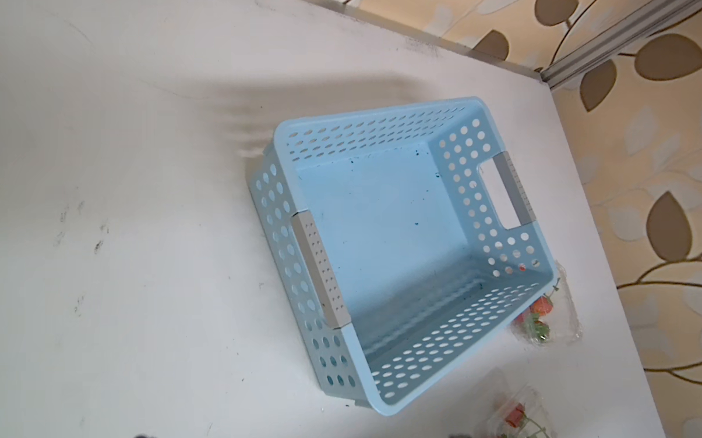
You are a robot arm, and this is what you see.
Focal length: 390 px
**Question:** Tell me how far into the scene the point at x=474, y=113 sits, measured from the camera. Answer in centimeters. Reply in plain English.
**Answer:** In camera coordinates, the point at x=474, y=113 has a depth of 46.7 cm.

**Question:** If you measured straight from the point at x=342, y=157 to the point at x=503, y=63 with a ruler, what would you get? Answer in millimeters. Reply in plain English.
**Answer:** The distance of the point at x=342, y=157 from the point at x=503, y=63 is about 485 mm.

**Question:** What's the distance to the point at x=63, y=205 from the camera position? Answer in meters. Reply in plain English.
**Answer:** The depth of the point at x=63, y=205 is 0.249 m.

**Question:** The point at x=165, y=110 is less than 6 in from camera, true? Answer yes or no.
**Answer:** No

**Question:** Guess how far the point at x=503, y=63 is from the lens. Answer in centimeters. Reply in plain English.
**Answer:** The camera sees the point at x=503, y=63 at a depth of 75.0 cm.

